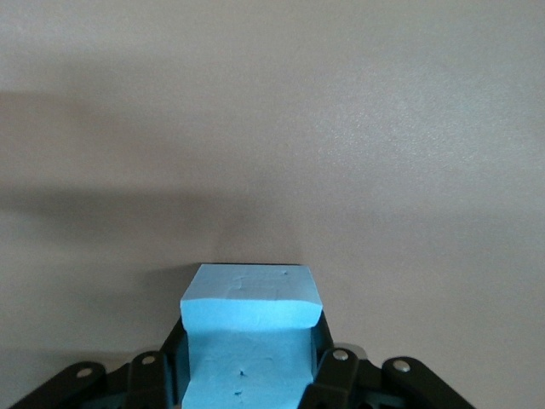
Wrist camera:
How much extra distance from the camera does the spot at x=292, y=137 have compared with the blue block at x=251, y=341? Reply in plain English. About 5.7 cm.
How far is it from the spot at x=234, y=146 over to the blue block at x=251, y=341? Reply in plain English. It's about 10.6 cm.
What's the range from the camera to the spot at x=273, y=284? Reply in plain English. Approximately 15.1 cm.
At what distance from the camera does the spot at x=328, y=122 appear? Reply in plain English. Estimated at 18.9 cm.
